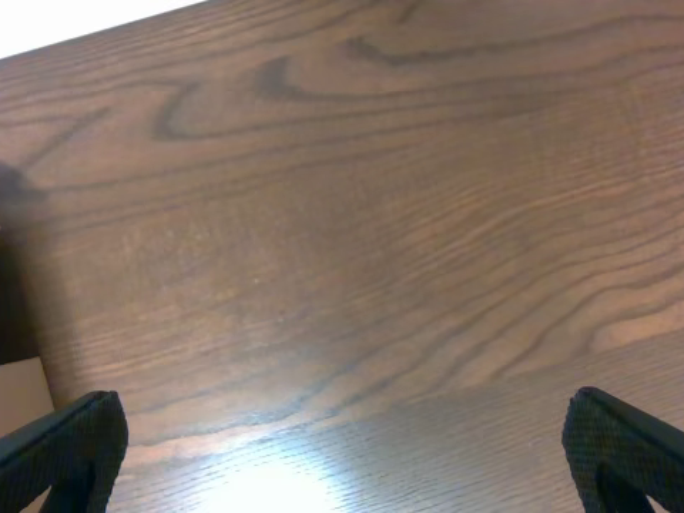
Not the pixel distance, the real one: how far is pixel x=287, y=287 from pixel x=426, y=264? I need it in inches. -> Approx. 4.3 in.
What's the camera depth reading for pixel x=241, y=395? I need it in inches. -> Approx. 14.0 in.
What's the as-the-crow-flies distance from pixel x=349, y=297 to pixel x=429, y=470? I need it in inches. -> Approx. 5.7 in.
